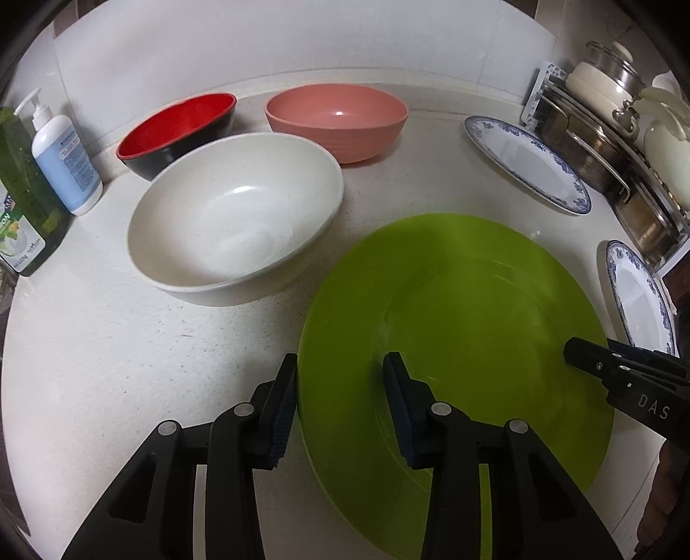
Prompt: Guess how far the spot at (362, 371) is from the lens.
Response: From the lens, the spot at (362, 371) is about 11.2cm away.

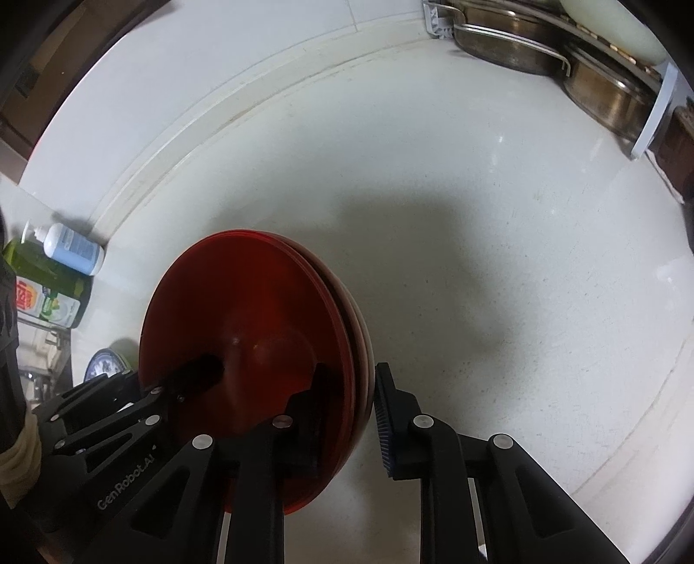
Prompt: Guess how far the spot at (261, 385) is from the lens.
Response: From the lens, the spot at (261, 385) is about 14.0cm away.

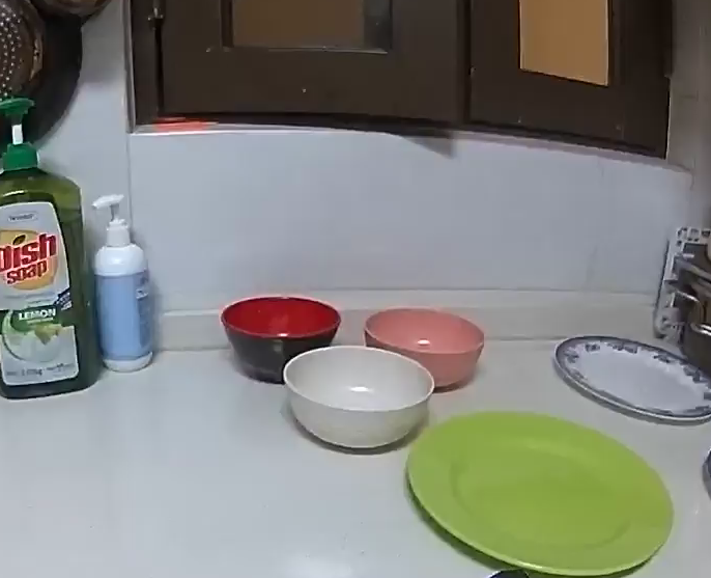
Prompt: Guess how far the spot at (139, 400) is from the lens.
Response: From the lens, the spot at (139, 400) is about 56.7cm away.

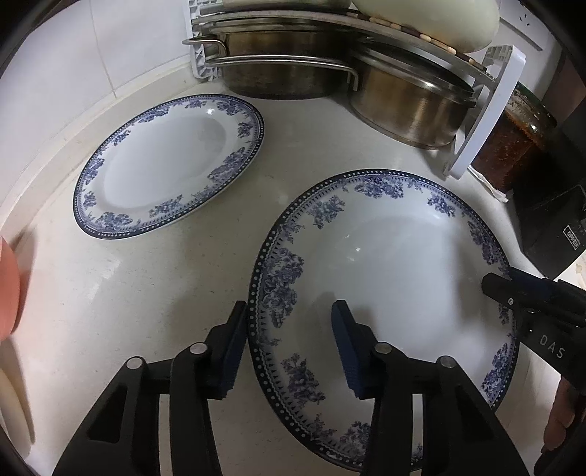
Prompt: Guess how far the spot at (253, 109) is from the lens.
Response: From the lens, the spot at (253, 109) is about 20.0cm away.

